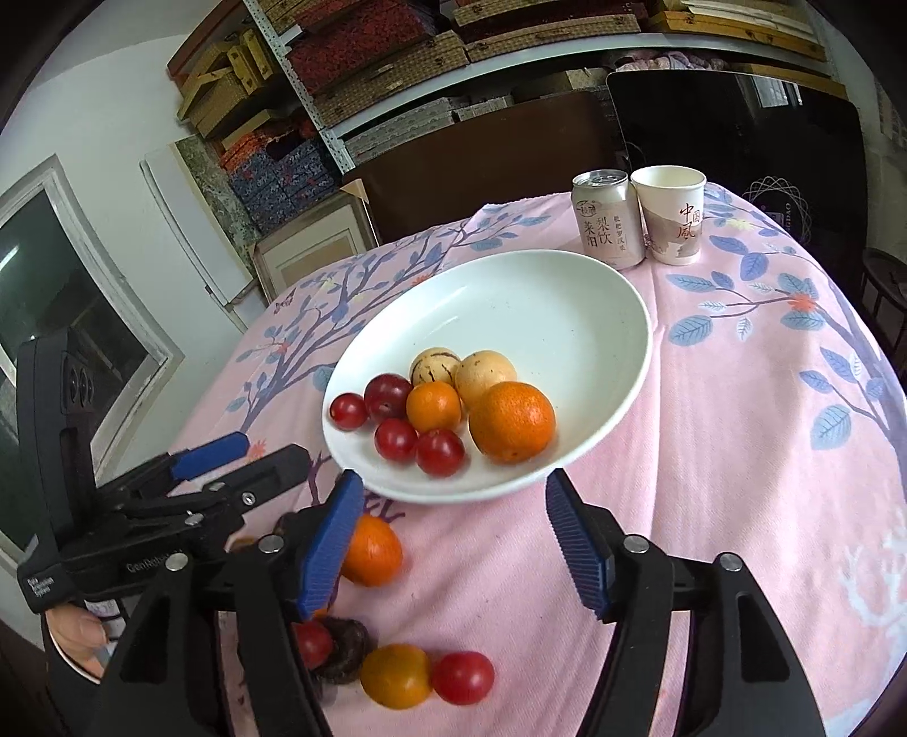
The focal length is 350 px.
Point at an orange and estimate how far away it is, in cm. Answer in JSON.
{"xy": [511, 420], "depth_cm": 17.3}
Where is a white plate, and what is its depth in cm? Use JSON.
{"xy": [568, 321], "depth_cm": 26.8}
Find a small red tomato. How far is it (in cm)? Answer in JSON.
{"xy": [461, 676], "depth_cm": 11.4}
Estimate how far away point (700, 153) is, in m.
0.611
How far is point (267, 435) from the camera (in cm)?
33.4
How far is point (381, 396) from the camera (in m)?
0.240
